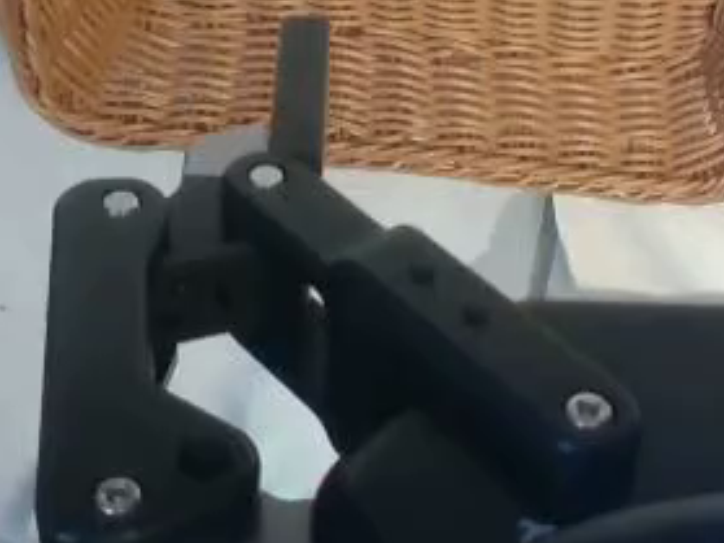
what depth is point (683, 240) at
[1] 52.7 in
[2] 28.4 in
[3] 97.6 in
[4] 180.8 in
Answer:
2
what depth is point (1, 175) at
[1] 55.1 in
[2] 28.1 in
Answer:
2
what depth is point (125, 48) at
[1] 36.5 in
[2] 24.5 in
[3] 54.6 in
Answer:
2
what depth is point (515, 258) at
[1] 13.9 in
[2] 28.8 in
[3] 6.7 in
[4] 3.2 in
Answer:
2
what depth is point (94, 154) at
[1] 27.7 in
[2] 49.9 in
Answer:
1
